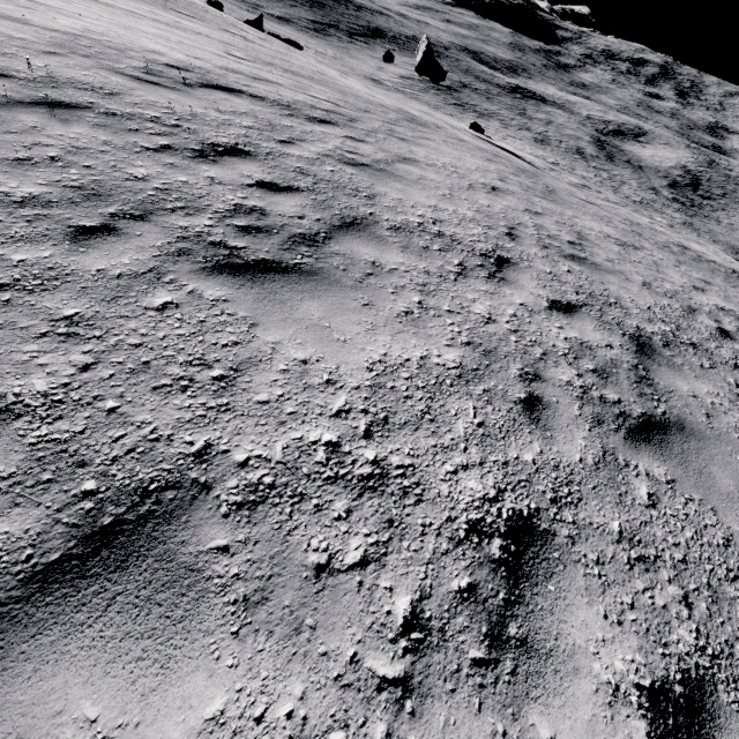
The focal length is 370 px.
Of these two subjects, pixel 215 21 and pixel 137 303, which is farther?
pixel 215 21

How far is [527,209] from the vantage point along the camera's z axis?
8008mm

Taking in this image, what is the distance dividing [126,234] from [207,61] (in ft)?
29.8

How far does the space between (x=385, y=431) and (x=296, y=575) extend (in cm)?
108

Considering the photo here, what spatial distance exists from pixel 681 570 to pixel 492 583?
61.2 inches

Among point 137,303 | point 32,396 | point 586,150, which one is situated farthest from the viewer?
point 586,150

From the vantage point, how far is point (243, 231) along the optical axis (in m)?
3.89

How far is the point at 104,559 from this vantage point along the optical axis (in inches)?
65.7

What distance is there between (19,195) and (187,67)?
7174mm

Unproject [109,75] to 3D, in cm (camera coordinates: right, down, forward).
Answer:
(-431, -487, 612)

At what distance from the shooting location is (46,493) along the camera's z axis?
178 cm

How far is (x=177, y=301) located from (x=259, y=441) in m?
1.44

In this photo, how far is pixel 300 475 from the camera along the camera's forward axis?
2.21 m

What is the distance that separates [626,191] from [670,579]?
189 ft

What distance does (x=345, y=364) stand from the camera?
297 centimetres

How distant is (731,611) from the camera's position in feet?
8.06

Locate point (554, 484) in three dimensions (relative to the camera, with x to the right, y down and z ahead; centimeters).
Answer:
(137, 85, 273)

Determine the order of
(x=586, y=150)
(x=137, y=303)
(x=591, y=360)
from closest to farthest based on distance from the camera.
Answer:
(x=137, y=303), (x=591, y=360), (x=586, y=150)

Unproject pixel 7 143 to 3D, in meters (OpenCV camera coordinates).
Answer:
(-3.71, -2.32, 3.79)

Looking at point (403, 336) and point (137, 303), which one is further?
point (403, 336)

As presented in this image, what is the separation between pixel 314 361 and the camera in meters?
2.89

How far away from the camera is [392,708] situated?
159 cm

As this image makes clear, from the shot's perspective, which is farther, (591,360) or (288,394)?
(591,360)
